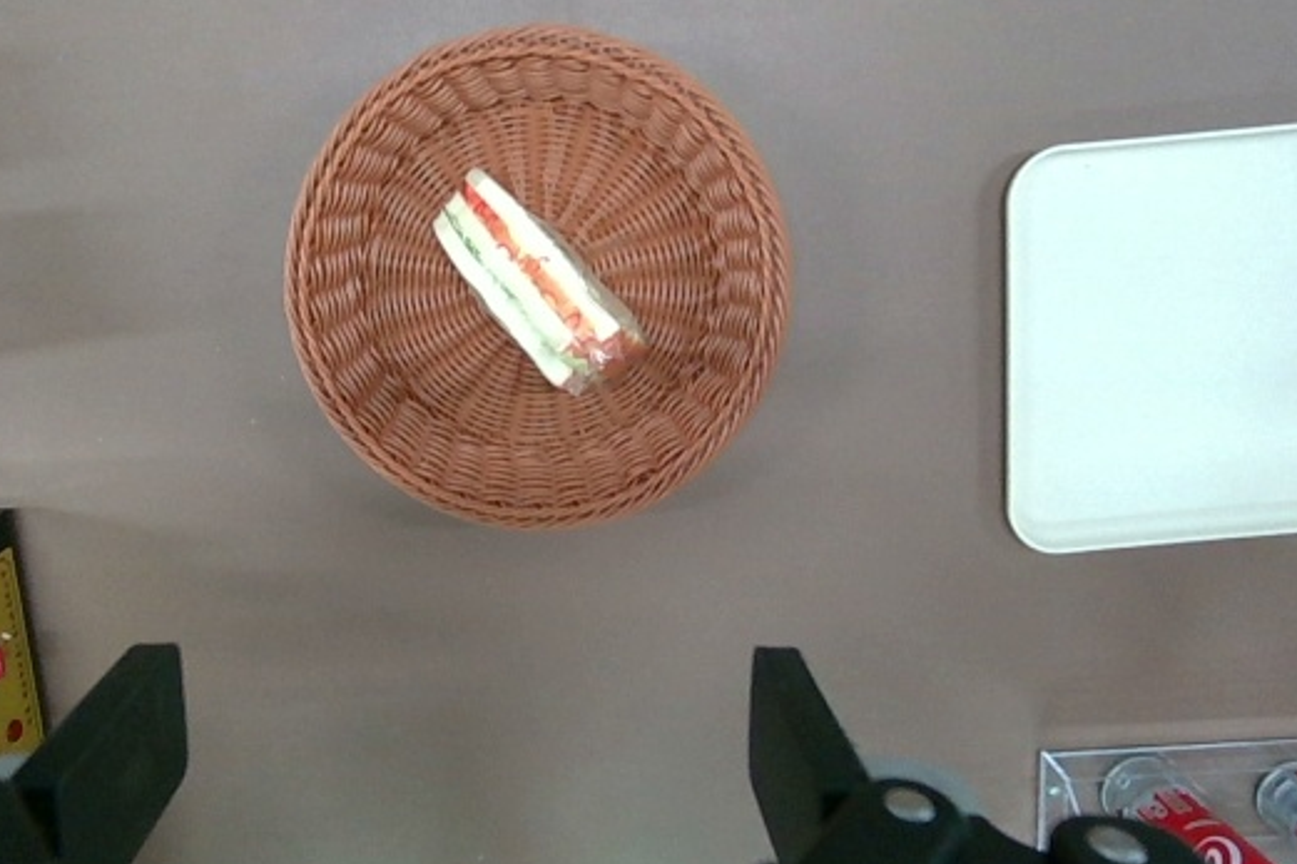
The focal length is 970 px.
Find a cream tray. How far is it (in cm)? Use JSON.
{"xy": [1176, 342], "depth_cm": 61.8}
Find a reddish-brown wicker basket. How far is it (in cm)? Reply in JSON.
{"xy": [369, 387], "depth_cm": 60.3}
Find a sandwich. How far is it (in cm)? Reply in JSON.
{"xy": [536, 285], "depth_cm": 51.3}
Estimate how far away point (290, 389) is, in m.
0.63
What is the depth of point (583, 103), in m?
0.58
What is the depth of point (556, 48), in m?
0.54
